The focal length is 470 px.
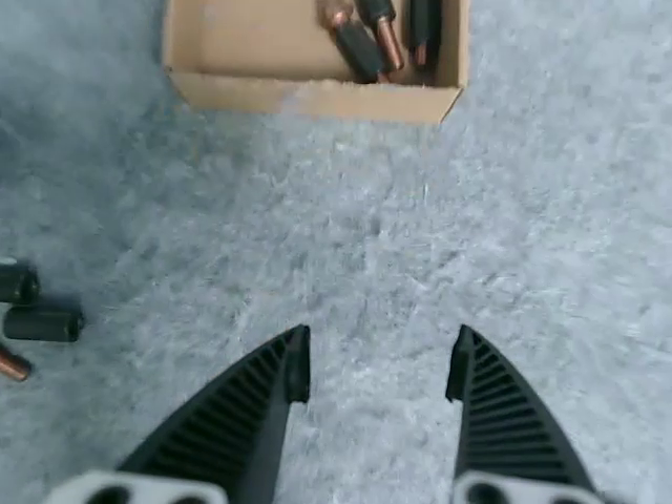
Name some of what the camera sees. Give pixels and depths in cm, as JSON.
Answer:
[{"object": "short black cylindrical sleeve", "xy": [42, 322], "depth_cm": 25.1}, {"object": "bare copper-coloured bolt", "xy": [9, 364], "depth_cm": 25.4}]

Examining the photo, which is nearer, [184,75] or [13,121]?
[184,75]

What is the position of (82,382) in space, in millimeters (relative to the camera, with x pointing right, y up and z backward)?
(-146, -71, -260)

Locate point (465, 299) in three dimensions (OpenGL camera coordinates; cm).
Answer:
(6.8, -2.8, -27.5)

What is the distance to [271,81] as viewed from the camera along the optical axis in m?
0.23

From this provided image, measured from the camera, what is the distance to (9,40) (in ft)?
0.92

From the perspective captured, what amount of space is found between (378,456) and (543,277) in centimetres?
13.9

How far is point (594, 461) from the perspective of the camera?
0.879ft

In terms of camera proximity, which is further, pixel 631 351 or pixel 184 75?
pixel 631 351

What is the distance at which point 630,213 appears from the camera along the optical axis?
0.29 m

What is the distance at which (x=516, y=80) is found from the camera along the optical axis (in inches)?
11.52

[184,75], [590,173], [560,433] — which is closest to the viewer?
[560,433]

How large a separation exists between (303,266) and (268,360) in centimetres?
16.1

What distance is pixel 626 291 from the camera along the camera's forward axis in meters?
0.28

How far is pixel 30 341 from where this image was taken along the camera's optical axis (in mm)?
262

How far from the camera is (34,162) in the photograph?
27.3 cm

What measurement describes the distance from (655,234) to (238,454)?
0.953ft

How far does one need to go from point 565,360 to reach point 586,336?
19mm
